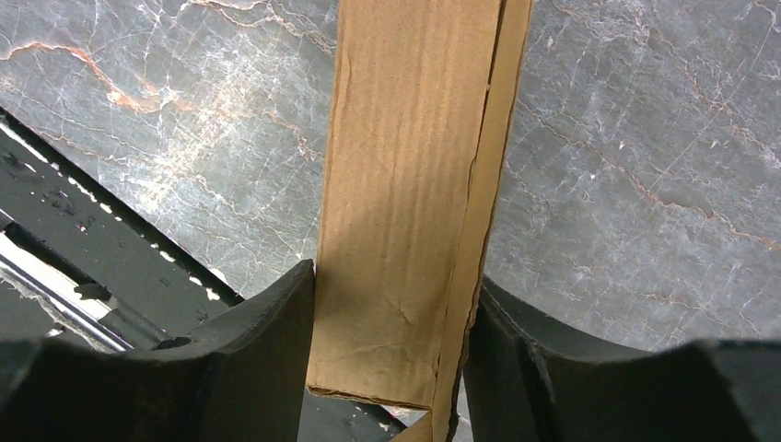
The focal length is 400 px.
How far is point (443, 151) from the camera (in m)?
0.128
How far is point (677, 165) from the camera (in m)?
0.236
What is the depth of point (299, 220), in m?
0.227
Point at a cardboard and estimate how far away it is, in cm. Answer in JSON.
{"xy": [429, 52], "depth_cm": 12.3}
